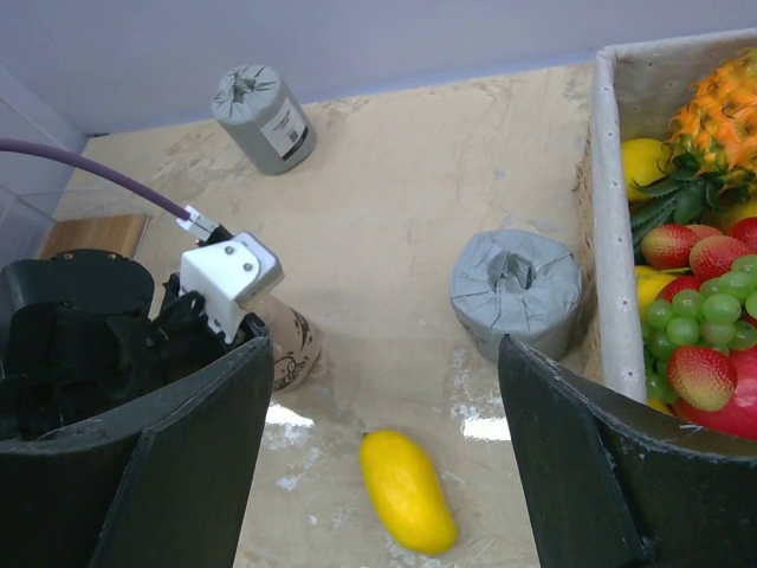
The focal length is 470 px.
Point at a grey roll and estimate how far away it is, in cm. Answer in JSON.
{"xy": [516, 286], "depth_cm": 40.7}
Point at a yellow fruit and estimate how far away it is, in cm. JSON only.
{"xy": [400, 478], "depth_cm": 41.3}
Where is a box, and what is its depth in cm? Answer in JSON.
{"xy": [642, 79], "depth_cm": 40.3}
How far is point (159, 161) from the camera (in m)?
0.790
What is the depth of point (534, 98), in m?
0.623
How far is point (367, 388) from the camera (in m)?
0.515
